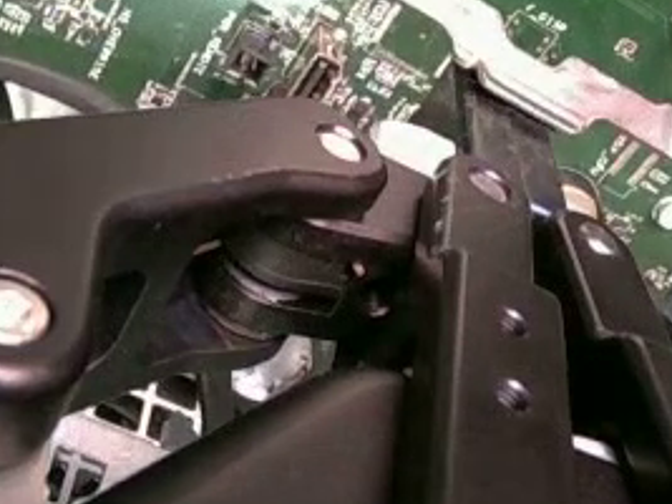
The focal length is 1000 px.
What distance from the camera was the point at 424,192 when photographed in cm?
12.7

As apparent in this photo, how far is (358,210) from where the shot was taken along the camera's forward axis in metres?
0.113

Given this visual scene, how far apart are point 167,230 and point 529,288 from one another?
0.037 meters

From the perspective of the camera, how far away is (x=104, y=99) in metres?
0.199

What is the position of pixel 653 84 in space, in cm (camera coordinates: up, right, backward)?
(3.6, 6.7, -20.5)

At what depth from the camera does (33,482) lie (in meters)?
0.073

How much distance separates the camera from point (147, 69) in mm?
206

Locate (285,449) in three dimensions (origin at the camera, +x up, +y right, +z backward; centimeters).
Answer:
(-1.5, -0.4, -7.8)

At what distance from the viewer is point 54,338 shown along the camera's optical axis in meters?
0.072

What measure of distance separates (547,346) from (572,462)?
16mm

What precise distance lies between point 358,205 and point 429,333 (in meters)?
0.024

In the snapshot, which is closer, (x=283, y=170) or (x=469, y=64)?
(x=283, y=170)

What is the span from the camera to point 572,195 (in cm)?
14.9

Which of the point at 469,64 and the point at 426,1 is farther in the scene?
the point at 426,1

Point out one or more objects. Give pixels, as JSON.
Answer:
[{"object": "cpu cover", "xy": [577, 71]}]

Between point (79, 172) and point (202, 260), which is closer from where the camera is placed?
point (79, 172)

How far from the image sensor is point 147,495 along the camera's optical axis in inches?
2.74

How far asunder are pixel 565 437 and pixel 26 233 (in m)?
0.046
